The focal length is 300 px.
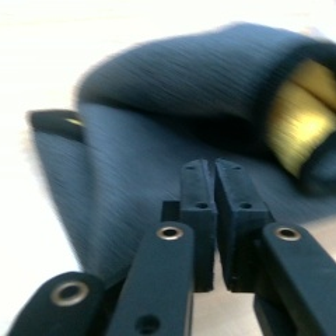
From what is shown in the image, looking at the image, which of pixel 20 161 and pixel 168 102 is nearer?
pixel 168 102

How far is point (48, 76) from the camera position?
0.755 ft

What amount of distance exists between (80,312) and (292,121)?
0.131 meters

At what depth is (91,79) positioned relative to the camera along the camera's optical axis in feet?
0.557

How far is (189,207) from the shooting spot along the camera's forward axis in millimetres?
78

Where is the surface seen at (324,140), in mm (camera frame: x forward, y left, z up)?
(142, -75, 13)

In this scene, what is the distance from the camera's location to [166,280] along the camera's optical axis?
5.6 cm

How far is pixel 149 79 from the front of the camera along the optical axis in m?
0.145

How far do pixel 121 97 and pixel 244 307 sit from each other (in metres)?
0.120

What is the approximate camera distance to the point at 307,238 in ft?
0.220

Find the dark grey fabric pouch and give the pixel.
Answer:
(234, 119)

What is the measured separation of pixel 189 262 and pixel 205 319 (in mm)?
92

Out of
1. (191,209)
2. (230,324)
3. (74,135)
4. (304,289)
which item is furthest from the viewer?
(74,135)

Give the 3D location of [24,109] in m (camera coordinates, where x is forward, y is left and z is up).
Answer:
(0.206, 0.095, 0.039)

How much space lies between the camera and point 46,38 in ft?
0.865

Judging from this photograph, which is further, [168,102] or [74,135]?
[74,135]

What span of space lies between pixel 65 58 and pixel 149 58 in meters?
0.132

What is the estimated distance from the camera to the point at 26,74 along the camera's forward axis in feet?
0.753
